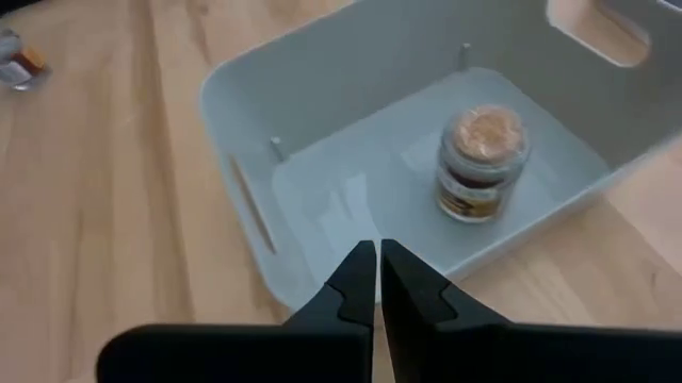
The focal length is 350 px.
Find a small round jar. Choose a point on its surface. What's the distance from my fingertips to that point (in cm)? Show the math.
Where the fingertips would meet: at (377, 251), depth ≈ 10.9 cm
Small round jar: at (484, 139), depth ≈ 15.1 cm
Forward = object depth - fingertip depth = 15.1 - 10.9 = 4.2 cm
Right of the fingertips ≈ 5.1 cm
Down from the fingertips ≈ -4.2 cm
Straight-line distance = sqrt(forward^2 + right^2 + down^2) = sqrt(4.2^2 + 5.1^2 + (-4.2)^2) = 7.8 cm
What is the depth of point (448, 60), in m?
0.241
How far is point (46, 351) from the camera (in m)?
0.194
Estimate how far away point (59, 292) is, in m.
0.212
